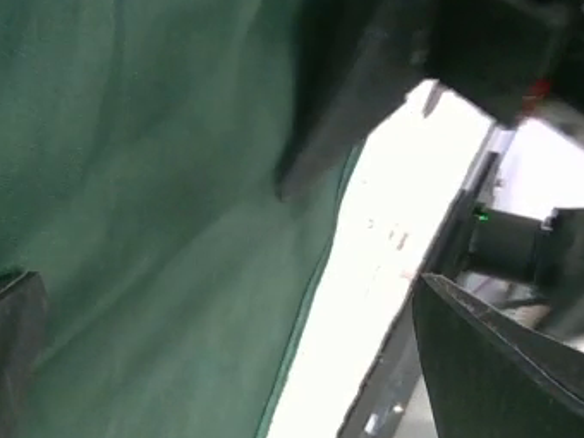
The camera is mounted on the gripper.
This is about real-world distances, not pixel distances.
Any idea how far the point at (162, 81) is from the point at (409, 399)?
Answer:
48.5 centimeters
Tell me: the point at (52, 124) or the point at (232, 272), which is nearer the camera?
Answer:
the point at (52, 124)
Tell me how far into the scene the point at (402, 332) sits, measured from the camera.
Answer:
51.8 centimeters
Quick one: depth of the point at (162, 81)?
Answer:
17.5 centimeters
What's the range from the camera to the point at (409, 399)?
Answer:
59.8 centimeters
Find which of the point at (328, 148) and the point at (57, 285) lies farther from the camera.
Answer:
the point at (328, 148)
